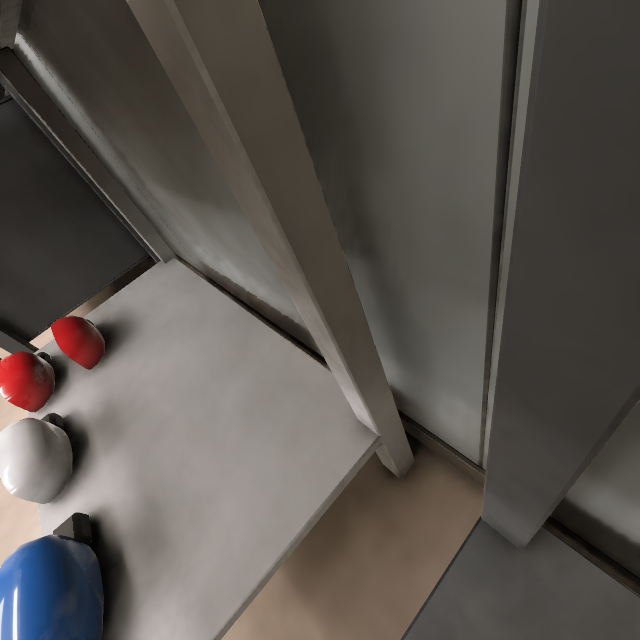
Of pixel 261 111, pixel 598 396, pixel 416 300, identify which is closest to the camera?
pixel 598 396

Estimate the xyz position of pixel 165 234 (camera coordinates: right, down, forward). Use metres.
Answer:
(-0.652, -0.361, 1.367)

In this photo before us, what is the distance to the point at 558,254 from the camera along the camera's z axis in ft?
0.326

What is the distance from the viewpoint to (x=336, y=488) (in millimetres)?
479

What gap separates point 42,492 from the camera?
1.981 ft

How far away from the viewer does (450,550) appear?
0.565 m

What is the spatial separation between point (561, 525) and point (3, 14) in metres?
1.184

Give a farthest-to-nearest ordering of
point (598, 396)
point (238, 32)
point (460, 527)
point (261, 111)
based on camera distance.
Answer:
point (460, 527) → point (261, 111) → point (238, 32) → point (598, 396)

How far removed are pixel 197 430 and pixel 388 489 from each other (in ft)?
1.312

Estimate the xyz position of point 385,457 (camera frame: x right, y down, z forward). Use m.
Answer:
(0.123, 0.257, 0.607)

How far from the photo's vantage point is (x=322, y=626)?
55.5cm

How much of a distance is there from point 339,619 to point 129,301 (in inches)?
39.62

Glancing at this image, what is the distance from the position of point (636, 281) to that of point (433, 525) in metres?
0.650

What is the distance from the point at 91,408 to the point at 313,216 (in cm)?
80.4

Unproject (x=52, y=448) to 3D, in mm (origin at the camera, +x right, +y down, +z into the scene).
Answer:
(-526, 253, 638)

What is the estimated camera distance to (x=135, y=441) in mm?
662

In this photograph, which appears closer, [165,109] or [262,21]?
[262,21]

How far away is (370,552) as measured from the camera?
23.64 inches

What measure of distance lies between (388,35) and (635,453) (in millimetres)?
374

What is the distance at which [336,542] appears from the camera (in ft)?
2.061

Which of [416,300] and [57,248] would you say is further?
[57,248]

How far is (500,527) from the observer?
0.365 m

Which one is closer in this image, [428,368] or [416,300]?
[416,300]
